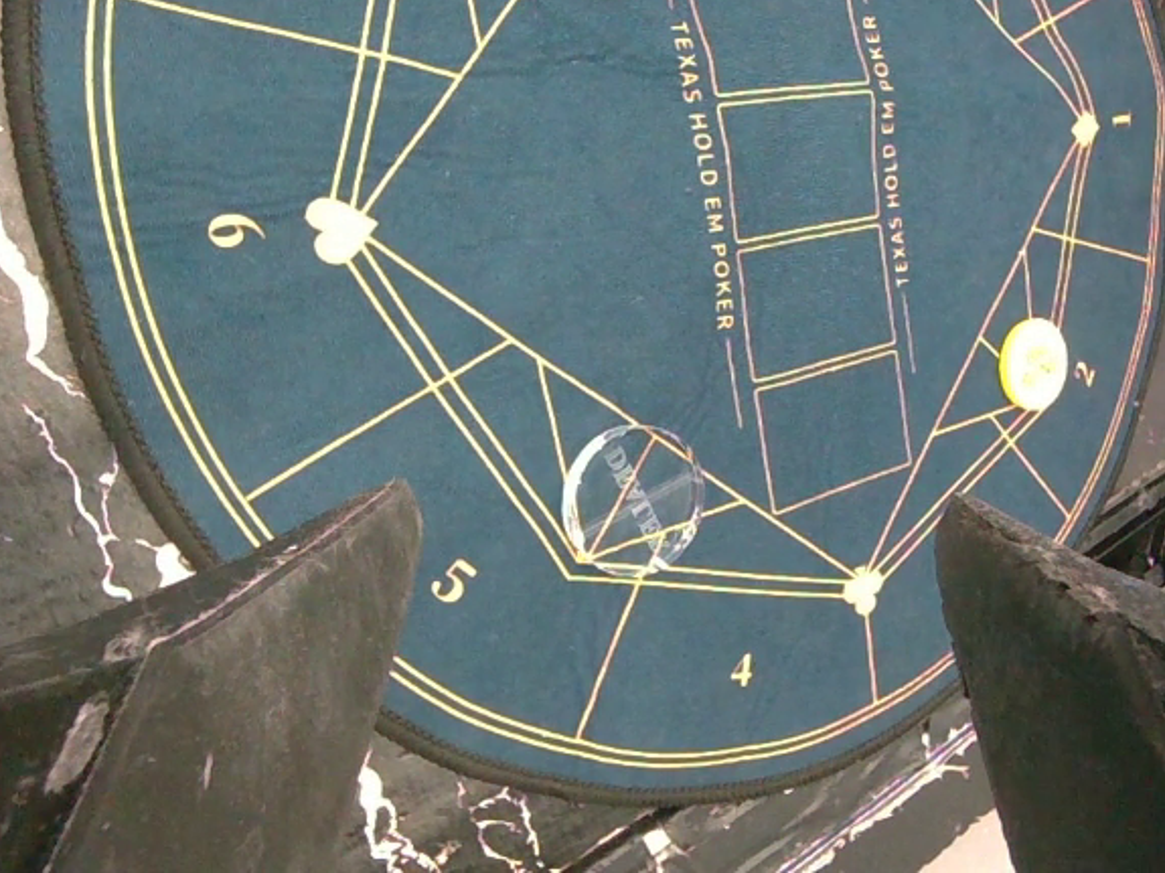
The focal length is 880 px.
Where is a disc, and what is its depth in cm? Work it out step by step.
Position in the image: (1036, 347)
Edge pixels: (1033, 319), (1033, 410)
Apparent size = 410 − 319 = 91 px
True size ≈ 5.1 cm
Depth = focal length × true size ÷ apparent size = 880 × 5.1 ÷ 91 = 49.3 cm
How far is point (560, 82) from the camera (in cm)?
34.3
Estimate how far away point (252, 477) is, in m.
0.298
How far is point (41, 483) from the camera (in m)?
0.272
